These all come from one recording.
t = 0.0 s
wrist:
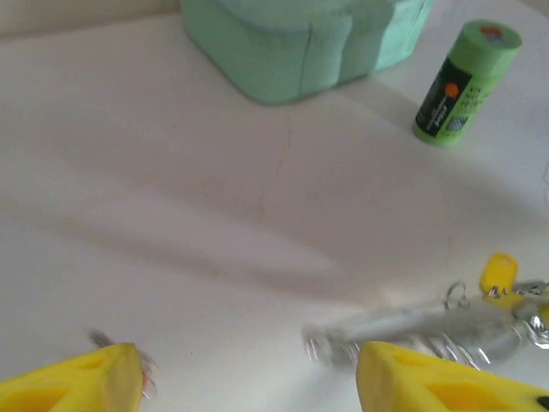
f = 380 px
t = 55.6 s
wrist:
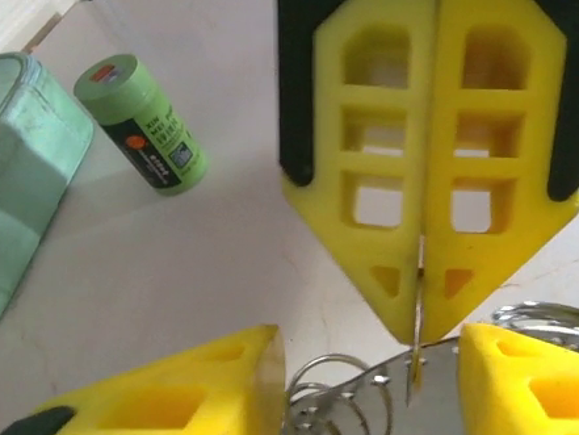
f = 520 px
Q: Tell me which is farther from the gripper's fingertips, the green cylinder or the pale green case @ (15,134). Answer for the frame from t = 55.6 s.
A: the pale green case
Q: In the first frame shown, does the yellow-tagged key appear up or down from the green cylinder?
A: down
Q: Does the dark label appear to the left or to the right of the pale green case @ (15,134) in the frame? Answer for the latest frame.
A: right
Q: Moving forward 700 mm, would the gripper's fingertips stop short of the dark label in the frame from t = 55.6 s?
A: no
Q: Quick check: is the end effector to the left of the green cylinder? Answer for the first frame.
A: yes
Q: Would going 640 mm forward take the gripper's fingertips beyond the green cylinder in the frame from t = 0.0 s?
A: yes
